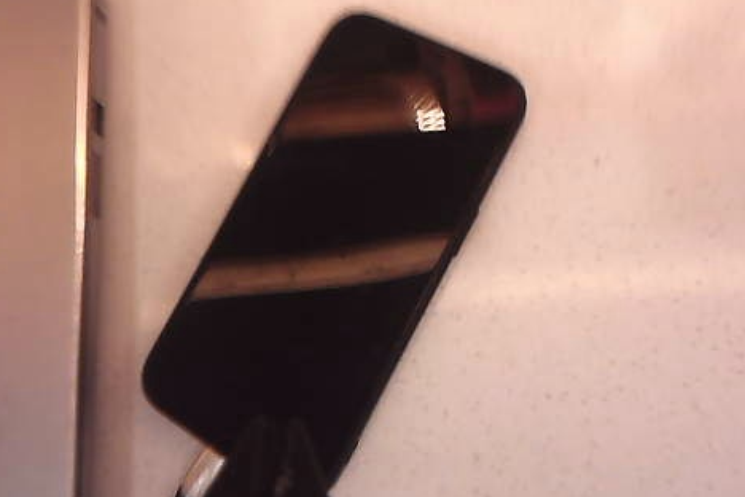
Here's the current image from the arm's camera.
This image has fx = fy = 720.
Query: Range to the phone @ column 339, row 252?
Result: 254 mm
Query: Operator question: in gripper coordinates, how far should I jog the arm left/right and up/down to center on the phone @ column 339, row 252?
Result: 3 mm right, 76 mm down
